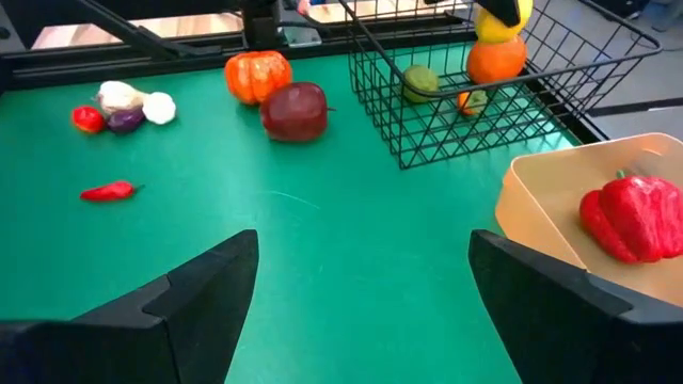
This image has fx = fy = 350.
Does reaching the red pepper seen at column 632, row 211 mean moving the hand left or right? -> right
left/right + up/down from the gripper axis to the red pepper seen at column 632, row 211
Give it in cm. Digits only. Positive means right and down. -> [23.9, 6.5]
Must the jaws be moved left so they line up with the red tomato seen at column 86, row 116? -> yes
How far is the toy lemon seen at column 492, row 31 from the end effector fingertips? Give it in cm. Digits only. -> 37.1
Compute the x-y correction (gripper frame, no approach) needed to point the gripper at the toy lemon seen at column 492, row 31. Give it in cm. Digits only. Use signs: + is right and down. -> [15.9, -8.5]
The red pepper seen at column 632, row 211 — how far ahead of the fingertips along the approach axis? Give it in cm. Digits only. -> 17.2
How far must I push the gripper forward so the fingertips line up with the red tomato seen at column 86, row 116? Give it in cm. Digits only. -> 31.0
